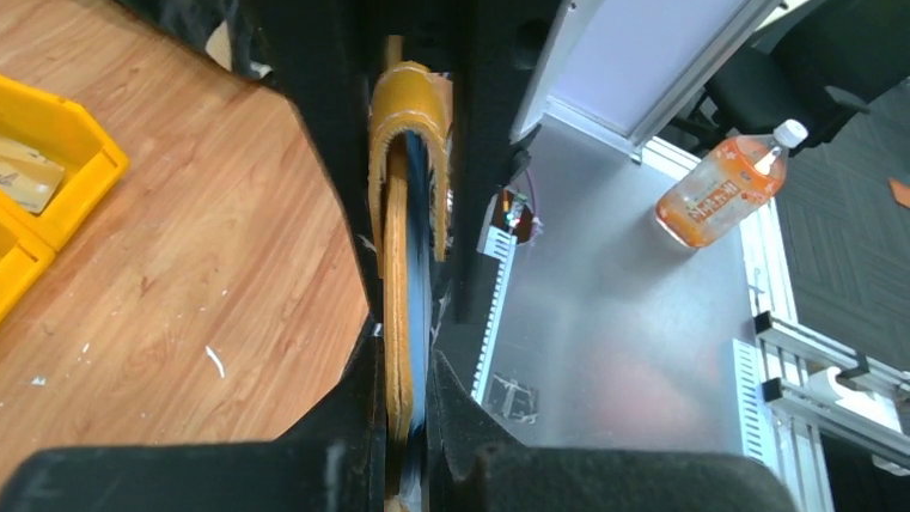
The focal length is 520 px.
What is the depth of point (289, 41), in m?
0.098
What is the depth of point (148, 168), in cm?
54.4
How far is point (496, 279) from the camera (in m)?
0.621
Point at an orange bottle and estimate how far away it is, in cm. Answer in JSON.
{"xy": [736, 180], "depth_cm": 66.1}
